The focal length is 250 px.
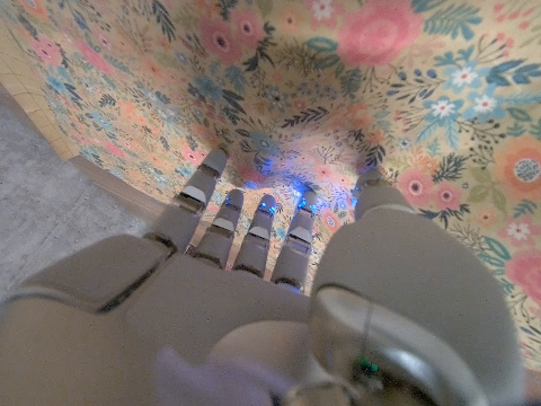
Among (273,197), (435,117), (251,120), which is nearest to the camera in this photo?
(435,117)

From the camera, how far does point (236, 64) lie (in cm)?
11.1

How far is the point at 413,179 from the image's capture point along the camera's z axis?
0.11 meters

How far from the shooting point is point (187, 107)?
0.469 ft

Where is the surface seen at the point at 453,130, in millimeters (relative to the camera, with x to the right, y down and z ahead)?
(68, -25, 95)

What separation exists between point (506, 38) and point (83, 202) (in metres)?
0.73

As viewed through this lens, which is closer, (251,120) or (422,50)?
(422,50)

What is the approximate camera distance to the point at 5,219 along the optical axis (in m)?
0.46

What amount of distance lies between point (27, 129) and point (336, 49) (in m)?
0.58

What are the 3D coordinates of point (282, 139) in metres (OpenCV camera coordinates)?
(0.006, -0.030, 0.131)

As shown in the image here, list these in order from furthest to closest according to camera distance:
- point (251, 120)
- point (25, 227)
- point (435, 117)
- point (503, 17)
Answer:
point (25, 227) > point (251, 120) > point (435, 117) > point (503, 17)

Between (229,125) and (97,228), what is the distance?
679mm

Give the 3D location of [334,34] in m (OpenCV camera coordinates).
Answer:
(0.022, -0.053, 0.088)

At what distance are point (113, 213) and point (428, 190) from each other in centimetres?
76.4

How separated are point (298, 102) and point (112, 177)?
48.0 centimetres

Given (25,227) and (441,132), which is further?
(25,227)

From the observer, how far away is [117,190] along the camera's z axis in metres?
0.55

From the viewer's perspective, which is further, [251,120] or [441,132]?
[251,120]

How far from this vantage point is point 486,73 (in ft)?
0.26

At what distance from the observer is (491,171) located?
98 mm

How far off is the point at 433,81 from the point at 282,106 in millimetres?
58

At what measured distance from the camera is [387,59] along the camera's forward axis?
87mm

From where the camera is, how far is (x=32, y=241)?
51.2 cm
